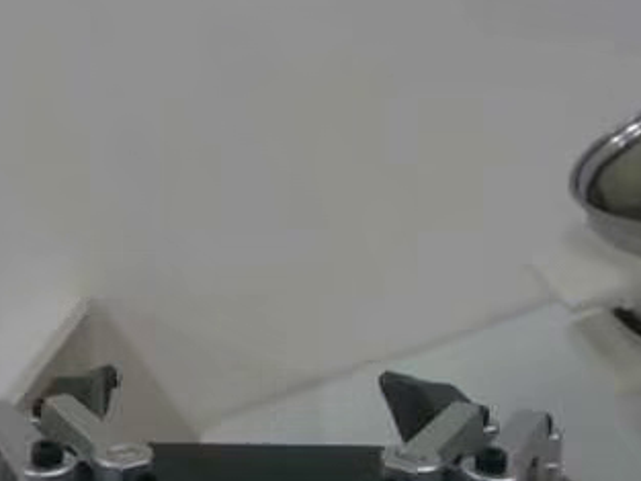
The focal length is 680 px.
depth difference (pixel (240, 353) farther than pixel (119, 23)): 107 millimeters
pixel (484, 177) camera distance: 728 millimeters
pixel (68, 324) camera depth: 707 millimeters
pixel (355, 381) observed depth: 765 millimeters
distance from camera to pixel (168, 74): 692 millimeters
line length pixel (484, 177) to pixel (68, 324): 469 millimeters
